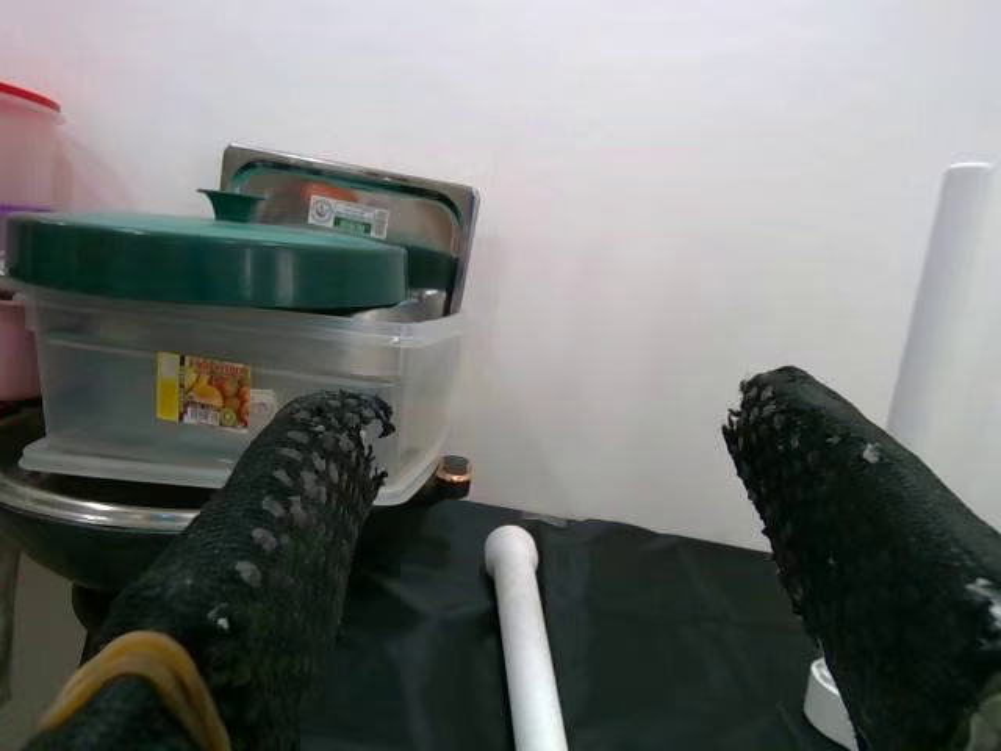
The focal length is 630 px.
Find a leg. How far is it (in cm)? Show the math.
Location: (527, 657)
Endpoints: (503, 643), (548, 636)
Size in pixels = sqrt((548 - 503)**2 + (643 - 636)**2) = 46 px
Real size ~ 3.4 cm
Distance from the camera = focal length * real size / size in pixels = 630 * 3.4 / 46 = 46.6 cm
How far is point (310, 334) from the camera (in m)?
0.487
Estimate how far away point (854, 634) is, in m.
0.068
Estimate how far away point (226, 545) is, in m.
0.062
